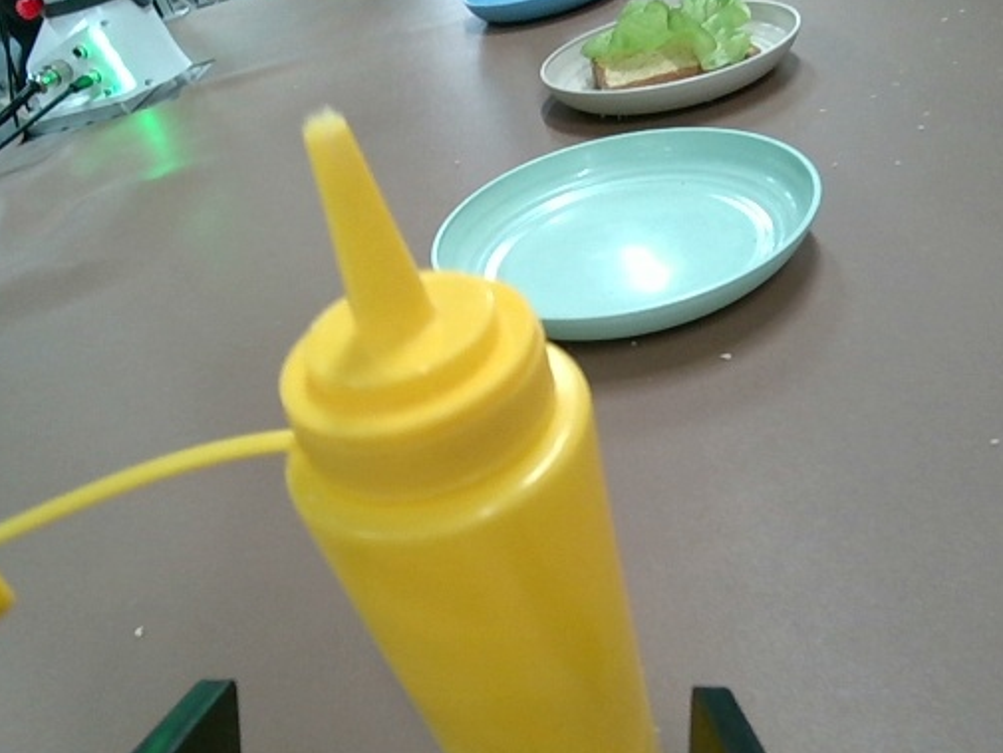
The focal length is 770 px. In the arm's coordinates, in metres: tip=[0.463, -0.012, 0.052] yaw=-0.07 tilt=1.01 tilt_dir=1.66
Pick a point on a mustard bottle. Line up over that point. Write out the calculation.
Mustard bottle: at (471, 599)
Where the gripper would land: (472, 702)
Offset right in the image ≈ 0.020 m
Offset up in the image ≈ -0.022 m (as if seen from straight overhead; perspective puts the point's pixel above the landing spot)
Image right, in the arm's axes = (cos(yaw), sin(yaw)) = (cos(-0.07), sin(-0.07)) = (0.998, -0.070)
Image up, in the arm's axes = (-sin(yaw), cos(yaw)) = (0.070, 0.998)
Move = offset right · image right + offset up · image up = 0.020 · (0.998, -0.070) + (-0.022) · (0.070, 0.998) = (0.018, -0.023) m
Target = tip + move = (0.463, -0.012) + (0.018, -0.023) = (0.481, -0.035) m
Distance to move = √(0.018² + (-0.023)²) = 0.029 m
Lined up before moving (within 0.02 m)? 0.029 ≥ 0.02, so no
